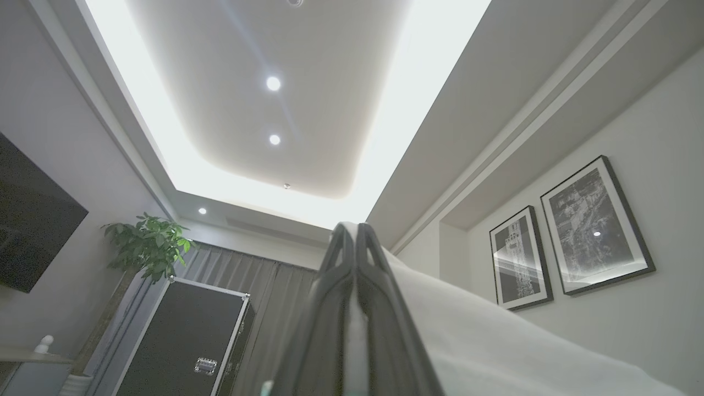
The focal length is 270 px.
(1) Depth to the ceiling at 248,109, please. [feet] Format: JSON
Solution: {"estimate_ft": 7}
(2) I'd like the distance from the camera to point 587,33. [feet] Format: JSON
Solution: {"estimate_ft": 4}
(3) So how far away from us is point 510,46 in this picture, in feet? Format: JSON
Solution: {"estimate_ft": 5}
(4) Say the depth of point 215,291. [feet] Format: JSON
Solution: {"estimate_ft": 8}
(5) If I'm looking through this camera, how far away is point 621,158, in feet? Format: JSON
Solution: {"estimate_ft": 4}
